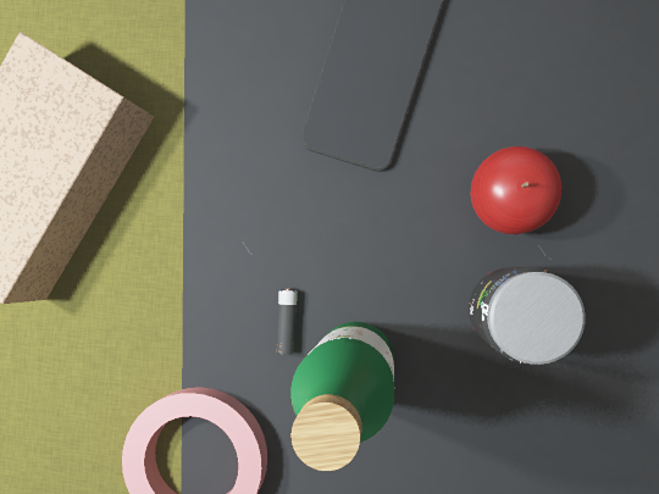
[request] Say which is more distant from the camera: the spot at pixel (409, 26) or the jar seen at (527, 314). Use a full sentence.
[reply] For the spot at pixel (409, 26) versus the jar seen at (527, 314), the deeper object is the spot at pixel (409, 26).
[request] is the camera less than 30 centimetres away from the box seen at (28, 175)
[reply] no
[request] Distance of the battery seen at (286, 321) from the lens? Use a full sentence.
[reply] Measured from the camera, the battery seen at (286, 321) is 49.4 centimetres away.
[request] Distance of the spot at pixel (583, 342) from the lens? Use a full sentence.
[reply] In camera coordinates, the spot at pixel (583, 342) has a depth of 48.5 centimetres.
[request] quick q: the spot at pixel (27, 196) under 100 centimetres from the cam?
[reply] yes
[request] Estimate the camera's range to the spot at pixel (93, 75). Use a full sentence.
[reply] Along the camera's viewing axis, the spot at pixel (93, 75) is 53.0 centimetres out.
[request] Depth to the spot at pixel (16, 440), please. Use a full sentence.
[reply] The distance between the camera and the spot at pixel (16, 440) comes out to 52.8 centimetres.
